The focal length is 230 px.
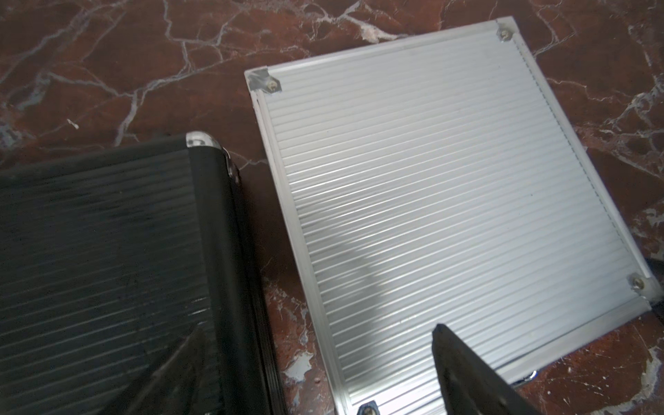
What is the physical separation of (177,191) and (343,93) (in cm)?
11.0

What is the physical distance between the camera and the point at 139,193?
12.0cm

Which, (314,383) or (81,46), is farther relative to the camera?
(81,46)

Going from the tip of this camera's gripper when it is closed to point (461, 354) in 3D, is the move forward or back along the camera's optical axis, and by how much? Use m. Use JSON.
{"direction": "back", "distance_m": 0.020}

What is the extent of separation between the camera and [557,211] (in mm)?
145

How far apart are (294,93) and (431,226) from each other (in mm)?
112

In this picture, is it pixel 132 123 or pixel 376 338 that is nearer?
pixel 376 338

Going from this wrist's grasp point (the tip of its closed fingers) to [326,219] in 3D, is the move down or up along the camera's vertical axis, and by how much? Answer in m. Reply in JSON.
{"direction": "up", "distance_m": 0.044}

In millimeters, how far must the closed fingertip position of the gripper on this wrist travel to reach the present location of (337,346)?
26

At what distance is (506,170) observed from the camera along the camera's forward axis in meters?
0.148

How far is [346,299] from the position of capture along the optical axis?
12.2cm

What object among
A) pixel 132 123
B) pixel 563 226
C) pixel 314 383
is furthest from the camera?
pixel 132 123

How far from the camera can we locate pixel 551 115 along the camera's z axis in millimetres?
161

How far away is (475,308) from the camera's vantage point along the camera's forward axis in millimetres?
127

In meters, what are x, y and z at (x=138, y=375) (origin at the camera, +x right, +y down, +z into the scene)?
(-0.085, 0.070, 0.102)

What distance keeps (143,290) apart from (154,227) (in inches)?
1.12

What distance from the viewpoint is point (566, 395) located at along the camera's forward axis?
18.1cm

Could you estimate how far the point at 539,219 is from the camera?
143 millimetres

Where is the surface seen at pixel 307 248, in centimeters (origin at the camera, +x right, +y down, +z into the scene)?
(-1.2, 2.1, 12.5)

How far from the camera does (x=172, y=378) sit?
0.076 m

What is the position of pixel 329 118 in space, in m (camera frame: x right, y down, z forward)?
(0.000, -0.051, 0.144)

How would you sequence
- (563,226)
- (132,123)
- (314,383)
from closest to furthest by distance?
(563,226) < (314,383) < (132,123)

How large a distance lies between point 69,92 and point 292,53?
19.3 cm

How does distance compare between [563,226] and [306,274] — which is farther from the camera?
[563,226]

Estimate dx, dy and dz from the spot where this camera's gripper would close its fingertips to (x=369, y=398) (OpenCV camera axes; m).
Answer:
(0.019, 0.037, 0.017)

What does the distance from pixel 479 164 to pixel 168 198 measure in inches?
7.17

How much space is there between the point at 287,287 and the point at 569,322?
6.86 inches
